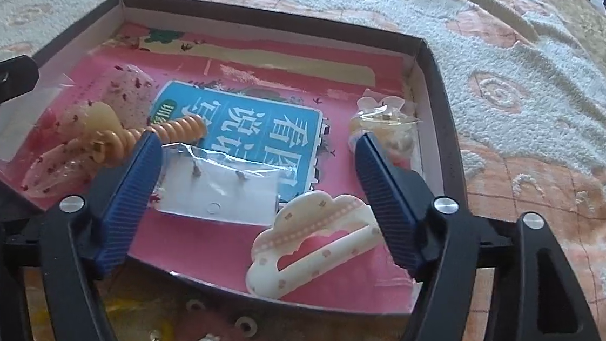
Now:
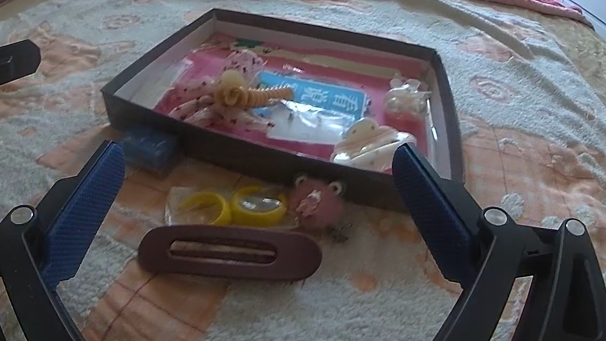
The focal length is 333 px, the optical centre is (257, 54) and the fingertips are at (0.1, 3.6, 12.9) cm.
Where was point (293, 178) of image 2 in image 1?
[184, 298]
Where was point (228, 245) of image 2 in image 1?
out of view
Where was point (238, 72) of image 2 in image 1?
[113, 105]
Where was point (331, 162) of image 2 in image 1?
[241, 290]
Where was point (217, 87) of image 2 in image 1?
[85, 129]
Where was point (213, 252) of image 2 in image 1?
out of view
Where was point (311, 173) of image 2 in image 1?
[210, 299]
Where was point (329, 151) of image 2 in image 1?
[249, 240]
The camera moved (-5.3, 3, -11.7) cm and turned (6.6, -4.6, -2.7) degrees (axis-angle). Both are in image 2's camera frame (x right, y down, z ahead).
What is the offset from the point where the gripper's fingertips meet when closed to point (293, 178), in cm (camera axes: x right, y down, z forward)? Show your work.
In image 1: (184, 298)
Lens distortion: too large to triangulate
Estimated depth ≈ 22.2 cm
Right of the camera ≈ 2.5 cm
Down from the camera ≈ 8.7 cm
Offset = (right, down, depth) - fingertips = (2.5, 8.7, 22.2) - (0.1, 3.6, 12.9) = (2.4, 5.1, 9.3) cm
Is that point where the fingertips would close? no
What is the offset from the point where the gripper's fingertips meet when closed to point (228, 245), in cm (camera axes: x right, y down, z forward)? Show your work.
In image 1: out of view, so can't triangulate
Estimated depth ≈ 16.4 cm
Right of the camera ≈ -1.7 cm
Down from the camera ≈ 10.7 cm
Offset = (right, down, depth) - fingertips = (-1.7, 10.7, 16.4) - (0.1, 3.6, 12.9) = (-1.8, 7.1, 3.5) cm
Is that point where the fingertips would close? no
